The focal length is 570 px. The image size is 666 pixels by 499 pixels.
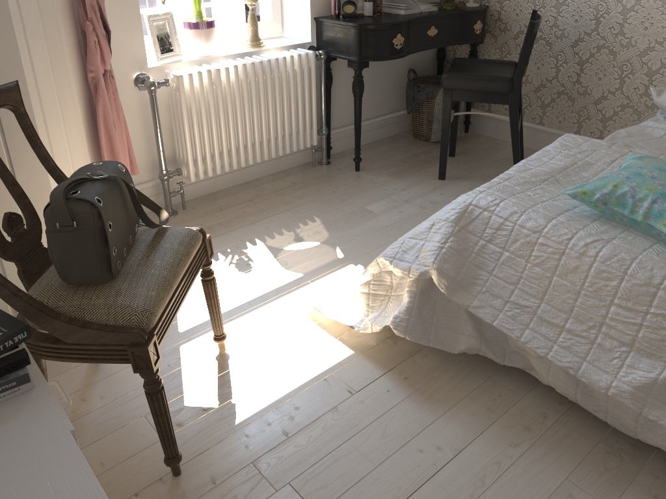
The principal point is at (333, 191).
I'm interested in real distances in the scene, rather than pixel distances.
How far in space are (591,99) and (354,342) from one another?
2.15 m

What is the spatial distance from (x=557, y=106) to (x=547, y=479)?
2429 mm

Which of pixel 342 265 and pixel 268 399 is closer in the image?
pixel 268 399

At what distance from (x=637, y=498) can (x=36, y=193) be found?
1871 mm

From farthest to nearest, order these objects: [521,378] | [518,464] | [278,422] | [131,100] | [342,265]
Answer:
[131,100] > [342,265] > [521,378] > [278,422] > [518,464]

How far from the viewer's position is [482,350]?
5.61 feet

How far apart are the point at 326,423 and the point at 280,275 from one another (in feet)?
2.56

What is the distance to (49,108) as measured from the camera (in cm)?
182

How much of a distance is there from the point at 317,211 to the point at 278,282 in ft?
2.10

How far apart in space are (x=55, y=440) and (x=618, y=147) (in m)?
1.90

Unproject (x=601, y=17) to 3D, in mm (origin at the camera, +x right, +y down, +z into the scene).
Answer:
(1425, -925, 3049)

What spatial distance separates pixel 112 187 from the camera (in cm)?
141

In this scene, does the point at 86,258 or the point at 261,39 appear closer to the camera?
the point at 86,258

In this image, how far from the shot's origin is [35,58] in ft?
5.71

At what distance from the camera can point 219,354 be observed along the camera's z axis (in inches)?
73.3

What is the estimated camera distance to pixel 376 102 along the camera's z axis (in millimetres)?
3657

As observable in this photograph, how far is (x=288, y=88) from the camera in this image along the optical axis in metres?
3.00

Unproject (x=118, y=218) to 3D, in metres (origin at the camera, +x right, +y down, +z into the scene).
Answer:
(-0.52, 0.07, 1.41)

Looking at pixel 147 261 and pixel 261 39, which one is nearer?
pixel 147 261

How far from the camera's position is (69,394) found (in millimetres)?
1707

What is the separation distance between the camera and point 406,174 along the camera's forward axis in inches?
127

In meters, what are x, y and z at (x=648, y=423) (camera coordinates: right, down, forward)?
(0.77, 0.57, 1.40)

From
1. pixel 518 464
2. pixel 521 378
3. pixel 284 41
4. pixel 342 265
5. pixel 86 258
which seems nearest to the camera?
pixel 86 258
